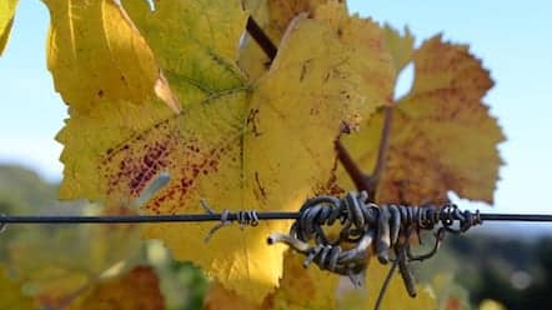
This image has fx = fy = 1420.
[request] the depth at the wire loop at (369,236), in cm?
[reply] The camera is 47.4 centimeters from the wire loop at (369,236).
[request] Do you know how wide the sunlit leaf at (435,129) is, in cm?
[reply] My estimate is 7.2 centimeters.
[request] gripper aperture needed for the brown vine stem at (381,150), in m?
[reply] 0.004 meters or so.
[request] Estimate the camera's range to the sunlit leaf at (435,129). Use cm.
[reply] It's roughly 64.0 centimeters from the lens.
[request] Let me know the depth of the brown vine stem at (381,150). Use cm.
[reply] About 62.4 centimeters.
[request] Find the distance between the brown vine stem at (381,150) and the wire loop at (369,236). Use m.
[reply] Looks like 0.155 meters.
